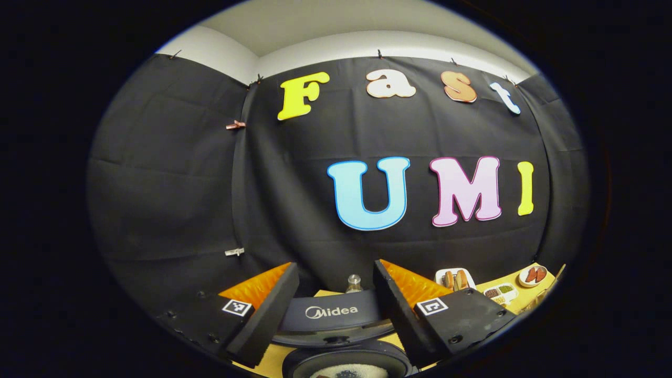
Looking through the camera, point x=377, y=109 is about 65.4 centimetres away.
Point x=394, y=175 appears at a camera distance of 61.4 centimetres.
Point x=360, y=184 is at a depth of 64.8 centimetres.
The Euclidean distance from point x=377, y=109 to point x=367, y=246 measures 66.7 centimetres.
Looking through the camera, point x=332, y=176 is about 68.7 centimetres away.
